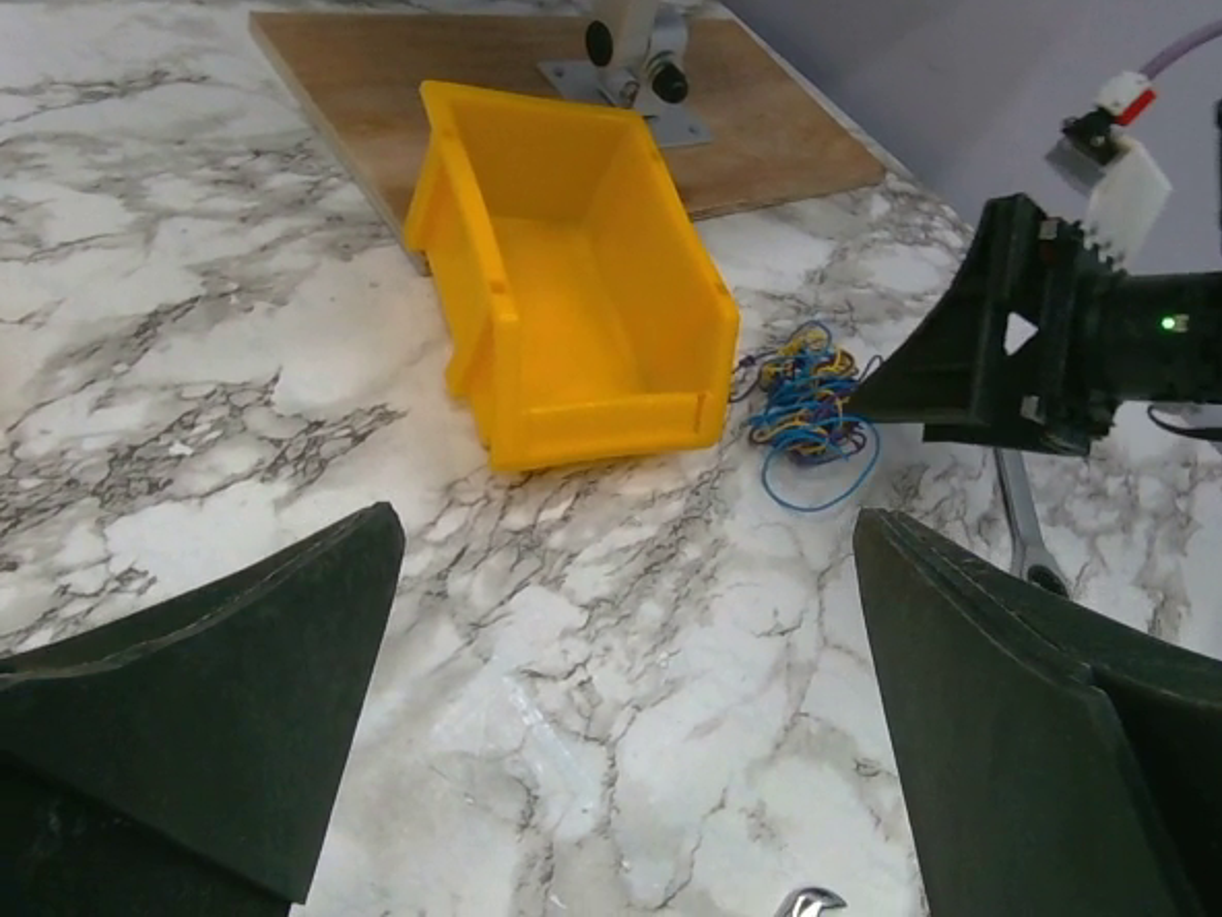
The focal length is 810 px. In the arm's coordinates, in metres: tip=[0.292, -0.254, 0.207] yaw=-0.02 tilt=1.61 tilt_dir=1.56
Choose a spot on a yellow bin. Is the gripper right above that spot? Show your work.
Yellow bin: pixel (585, 296)
Spot straight below the gripper: (452, 822)
Offset right in the image ~ 0.024 m
Offset up in the image ~ 0.274 m
Image right, in the arm's axes = (cos(yaw), sin(yaw)) = (cos(-0.02), sin(-0.02)) = (1.000, -0.020)
Image up, in the arm's axes = (-sin(yaw), cos(yaw)) = (0.020, 1.000)
Move = offset right * image right + offset up * image up = 0.024 * (1.000, -0.020) + 0.274 * (0.020, 1.000) = (0.029, 0.274) m
Target = tip + move = (0.292, -0.254) + (0.029, 0.274) = (0.321, 0.020) m
Distance to move = sqrt(0.029**2 + 0.274**2) = 0.276 m
Lined up (within 0.02 m)? 0.276 >= 0.02, so no
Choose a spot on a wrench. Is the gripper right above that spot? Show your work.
Wrench: pixel (1035, 564)
Spot straight below the gripper: (452, 822)
Offset right in the image ~ 0.303 m
Offset up in the image ~ 0.166 m
Image right, in the arm's axes = (cos(yaw), sin(yaw)) = (cos(-0.02), sin(-0.02)) = (1.000, -0.020)
Image up, in the arm's axes = (-sin(yaw), cos(yaw)) = (0.020, 1.000)
Move = offset right * image right + offset up * image up = 0.303 * (1.000, -0.020) + 0.166 * (0.020, 1.000) = (0.306, 0.160) m
Target = tip + move = (0.292, -0.254) + (0.306, 0.160) = (0.598, -0.094) m
Distance to move = sqrt(0.306**2 + 0.160**2) = 0.345 m
Lined up (within 0.02 m)? 0.345 >= 0.02, so no
